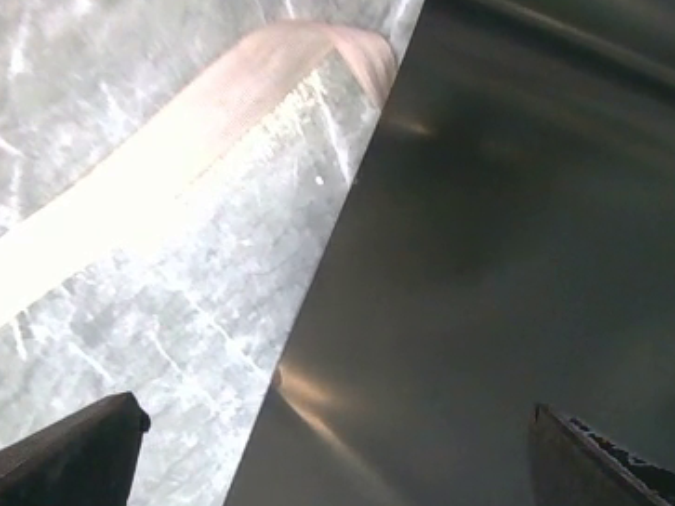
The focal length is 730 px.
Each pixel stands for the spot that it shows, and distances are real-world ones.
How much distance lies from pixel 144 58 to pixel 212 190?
5.1cm

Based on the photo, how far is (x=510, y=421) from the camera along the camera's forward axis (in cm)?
28.0

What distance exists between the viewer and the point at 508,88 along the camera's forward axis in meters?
0.260

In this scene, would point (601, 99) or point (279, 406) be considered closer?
point (601, 99)

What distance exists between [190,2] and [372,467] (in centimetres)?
18.5

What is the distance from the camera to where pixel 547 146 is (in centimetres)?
26.2

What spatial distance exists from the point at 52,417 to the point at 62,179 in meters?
0.095

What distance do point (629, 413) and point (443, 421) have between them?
7.3cm

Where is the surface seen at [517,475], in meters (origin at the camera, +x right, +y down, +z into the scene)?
(0.073, 0.089, 0.284)

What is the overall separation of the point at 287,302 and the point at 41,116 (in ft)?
0.363

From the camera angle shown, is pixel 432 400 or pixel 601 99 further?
pixel 432 400

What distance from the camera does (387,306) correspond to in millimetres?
275

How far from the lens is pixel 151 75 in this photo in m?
0.266

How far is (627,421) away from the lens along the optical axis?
10.92 inches

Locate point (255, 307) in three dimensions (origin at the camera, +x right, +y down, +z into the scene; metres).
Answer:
(-0.031, 0.021, 0.278)

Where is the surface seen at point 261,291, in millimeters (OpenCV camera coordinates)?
(-29, 15, 276)

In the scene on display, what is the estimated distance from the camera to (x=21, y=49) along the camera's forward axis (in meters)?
0.267

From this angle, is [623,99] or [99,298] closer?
[623,99]

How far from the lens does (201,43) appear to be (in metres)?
0.263

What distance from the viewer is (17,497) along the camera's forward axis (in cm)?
9.6

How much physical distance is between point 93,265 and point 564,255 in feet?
0.578
